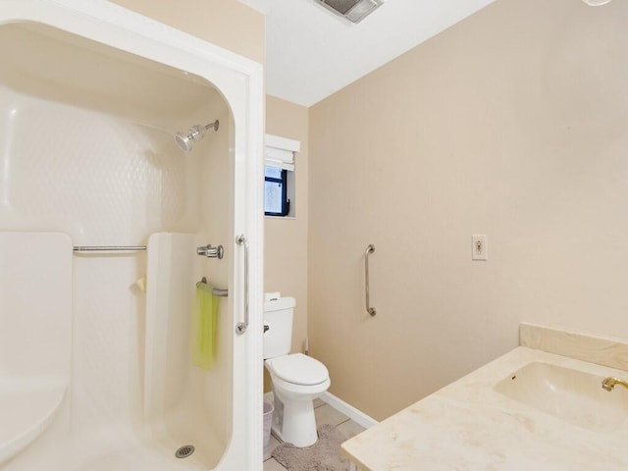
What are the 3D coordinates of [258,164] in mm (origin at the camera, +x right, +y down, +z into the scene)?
(-261, -335, 1442)

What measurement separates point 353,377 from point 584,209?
5.39ft

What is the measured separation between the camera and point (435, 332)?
1664 millimetres

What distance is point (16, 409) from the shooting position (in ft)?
4.21

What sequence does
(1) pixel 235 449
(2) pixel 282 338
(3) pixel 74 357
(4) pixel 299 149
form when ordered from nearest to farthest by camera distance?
1. (1) pixel 235 449
2. (3) pixel 74 357
3. (2) pixel 282 338
4. (4) pixel 299 149

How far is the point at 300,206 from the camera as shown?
2547 millimetres

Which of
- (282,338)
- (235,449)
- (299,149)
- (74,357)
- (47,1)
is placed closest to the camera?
(47,1)

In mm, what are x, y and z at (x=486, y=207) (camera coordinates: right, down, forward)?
(821, -133, 1462)

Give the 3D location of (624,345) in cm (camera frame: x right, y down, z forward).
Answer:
(107, 38, 106)

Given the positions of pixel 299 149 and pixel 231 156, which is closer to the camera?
pixel 231 156

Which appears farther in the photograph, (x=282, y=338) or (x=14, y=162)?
(x=282, y=338)

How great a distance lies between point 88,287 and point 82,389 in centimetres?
51

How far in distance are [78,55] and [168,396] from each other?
1.77 m

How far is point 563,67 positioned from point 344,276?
1593 mm

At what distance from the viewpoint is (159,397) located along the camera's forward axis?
1.71 m

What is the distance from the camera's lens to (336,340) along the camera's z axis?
7.49 ft

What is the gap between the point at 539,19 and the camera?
130 cm

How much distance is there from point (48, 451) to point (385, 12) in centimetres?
261

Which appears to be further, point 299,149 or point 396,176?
point 299,149

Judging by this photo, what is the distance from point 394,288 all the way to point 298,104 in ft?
5.49

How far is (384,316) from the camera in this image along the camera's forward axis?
1937 millimetres

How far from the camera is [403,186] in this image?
1.84 meters

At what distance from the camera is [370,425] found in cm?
200
